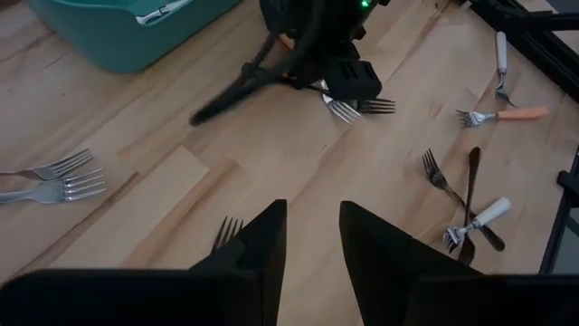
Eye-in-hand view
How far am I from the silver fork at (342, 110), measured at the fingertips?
30.5 cm
